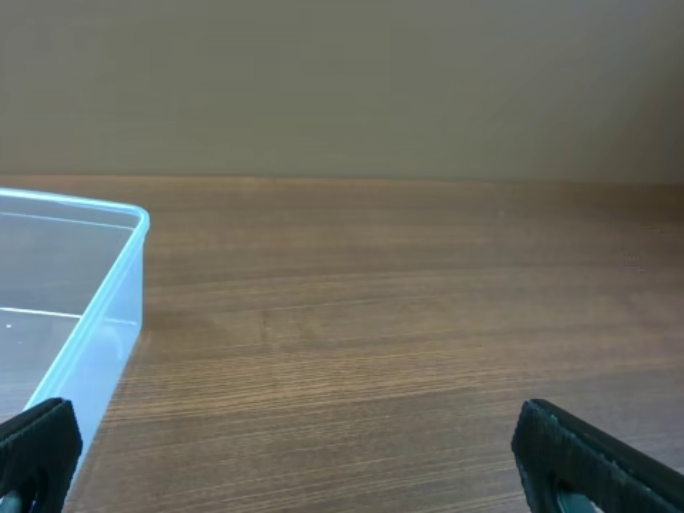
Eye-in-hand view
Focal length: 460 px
1. Give me the range from the camera to the surface at x=207, y=184.
57.8 cm
2. Give an estimate of the distance between the surface at x=207, y=184 and the surface at x=114, y=66.
16.9 cm
3. Going by depth from the camera, is the surface at x=472, y=319 the nearer one relative to the surface at x=114, y=66? (yes/no)
Yes
